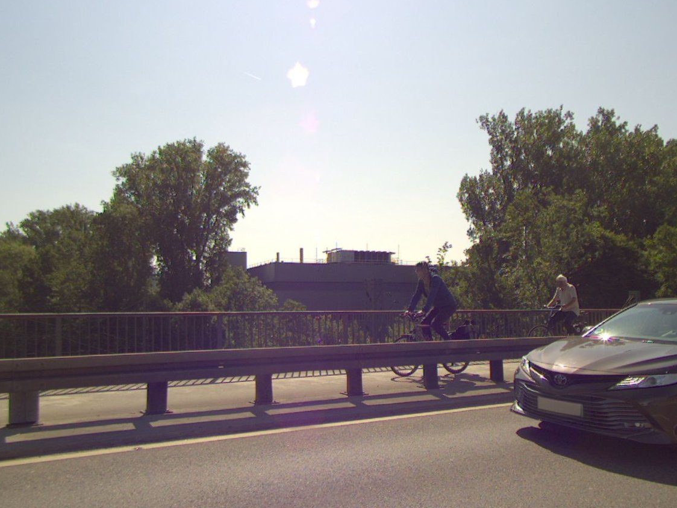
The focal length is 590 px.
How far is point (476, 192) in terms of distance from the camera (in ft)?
258

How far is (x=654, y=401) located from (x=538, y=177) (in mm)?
71098

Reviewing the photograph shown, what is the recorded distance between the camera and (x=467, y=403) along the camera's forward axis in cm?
782

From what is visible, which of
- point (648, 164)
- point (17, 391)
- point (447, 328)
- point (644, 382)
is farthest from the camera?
point (648, 164)

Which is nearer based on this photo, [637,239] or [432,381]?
[432,381]

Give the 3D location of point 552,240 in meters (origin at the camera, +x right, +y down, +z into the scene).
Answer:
(16.80, -0.94, 47.42)

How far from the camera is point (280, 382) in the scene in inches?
355

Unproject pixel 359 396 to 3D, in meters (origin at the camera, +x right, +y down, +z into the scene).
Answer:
(0.27, 1.81, 7.78)

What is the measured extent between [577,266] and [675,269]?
14.7 meters

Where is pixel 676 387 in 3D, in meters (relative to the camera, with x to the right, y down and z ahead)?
(3.30, 1.26, 5.85)

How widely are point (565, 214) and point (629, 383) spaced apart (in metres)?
47.3

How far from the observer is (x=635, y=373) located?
20.4ft

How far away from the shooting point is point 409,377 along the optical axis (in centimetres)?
958

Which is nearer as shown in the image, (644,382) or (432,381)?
(644,382)

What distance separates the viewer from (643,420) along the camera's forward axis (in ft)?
19.4

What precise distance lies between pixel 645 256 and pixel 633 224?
37.3 feet

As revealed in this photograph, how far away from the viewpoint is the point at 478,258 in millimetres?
50996

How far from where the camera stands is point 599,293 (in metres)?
51.7

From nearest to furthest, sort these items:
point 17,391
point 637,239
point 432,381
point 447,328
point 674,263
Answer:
point 17,391
point 432,381
point 447,328
point 674,263
point 637,239

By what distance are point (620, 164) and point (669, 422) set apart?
230 ft

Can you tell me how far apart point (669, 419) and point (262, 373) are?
4.27m

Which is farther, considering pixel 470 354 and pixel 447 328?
pixel 447 328

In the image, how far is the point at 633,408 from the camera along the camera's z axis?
6059 mm
